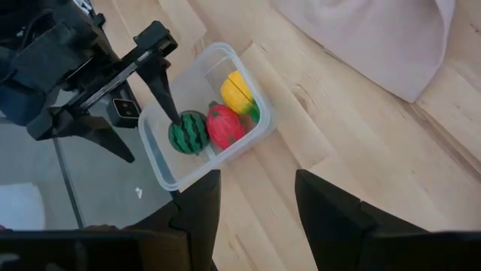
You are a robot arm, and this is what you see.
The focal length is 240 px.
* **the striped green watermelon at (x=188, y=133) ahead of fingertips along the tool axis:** 8.6in
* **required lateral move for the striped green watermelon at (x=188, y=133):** Left
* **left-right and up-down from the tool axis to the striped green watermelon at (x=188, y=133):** Left by 3.2in, down by 2.2in
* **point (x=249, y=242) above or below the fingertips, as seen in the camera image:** Below
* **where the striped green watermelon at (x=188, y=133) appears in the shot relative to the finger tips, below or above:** Above
